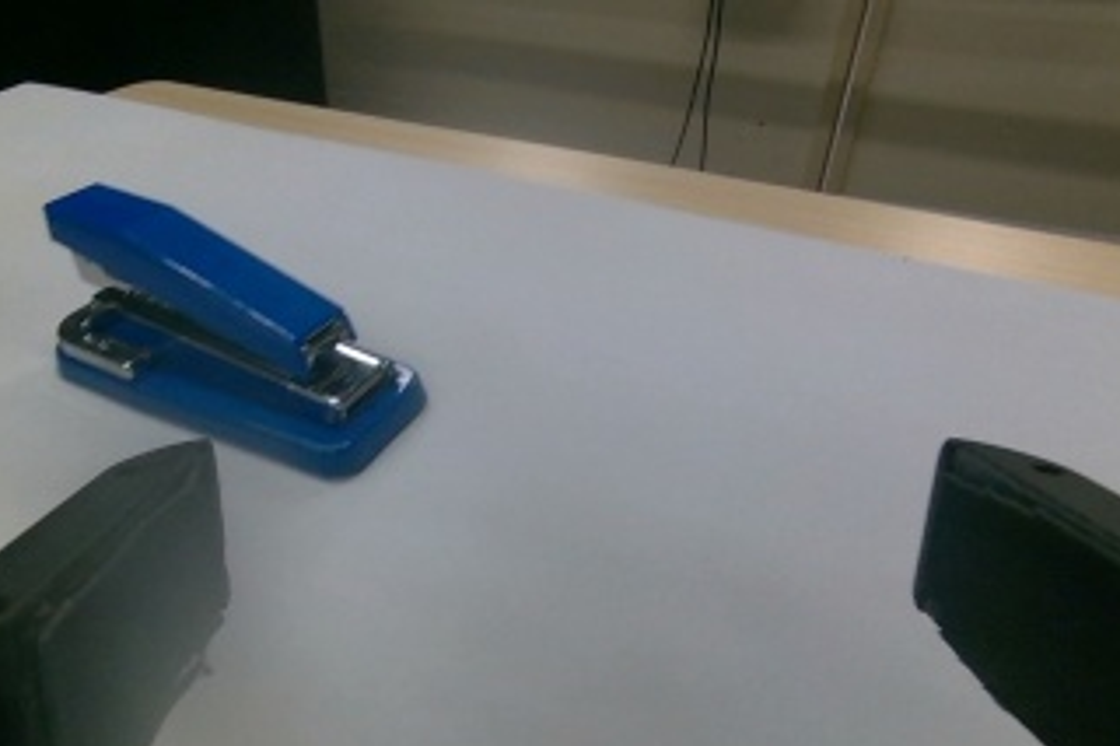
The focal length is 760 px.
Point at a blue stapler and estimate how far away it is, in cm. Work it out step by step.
Pixel: (204, 341)
Edge pixels: (188, 422), (254, 256)
Apparent size = √((254 − 188)² + (422 − 256)²) = 179 px
True size ≈ 5.6 cm
Distance from the camera = focal length × true size ÷ apparent size = 760 × 5.6 ÷ 179 = 23.8 cm
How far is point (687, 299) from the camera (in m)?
0.30
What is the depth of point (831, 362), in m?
0.26
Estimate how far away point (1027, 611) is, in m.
0.08
